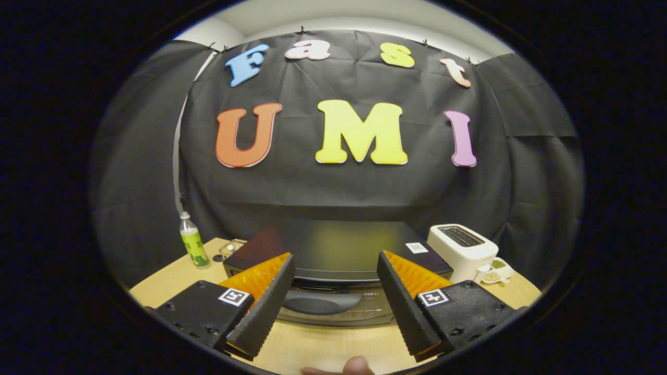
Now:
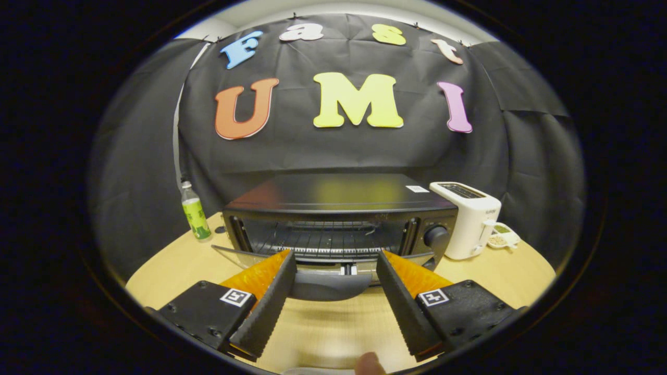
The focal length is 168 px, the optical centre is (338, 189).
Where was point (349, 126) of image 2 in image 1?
[352, 162]
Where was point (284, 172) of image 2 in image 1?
[283, 207]
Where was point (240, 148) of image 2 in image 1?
[240, 178]
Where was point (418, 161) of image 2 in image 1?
[420, 200]
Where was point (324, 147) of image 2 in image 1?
[326, 183]
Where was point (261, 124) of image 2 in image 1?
[262, 154]
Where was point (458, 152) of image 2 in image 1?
[460, 186]
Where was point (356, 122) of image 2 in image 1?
[359, 158]
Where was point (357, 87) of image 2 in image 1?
[362, 119]
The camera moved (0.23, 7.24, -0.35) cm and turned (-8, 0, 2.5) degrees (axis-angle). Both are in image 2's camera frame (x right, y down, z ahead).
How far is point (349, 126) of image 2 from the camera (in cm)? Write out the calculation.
In image 1: (352, 162)
Lens distortion: too large to triangulate
Depth ≈ 57.5 cm
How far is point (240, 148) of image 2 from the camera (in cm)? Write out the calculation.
In image 1: (240, 178)
Lens distortion: too large to triangulate
Depth ≈ 55.5 cm
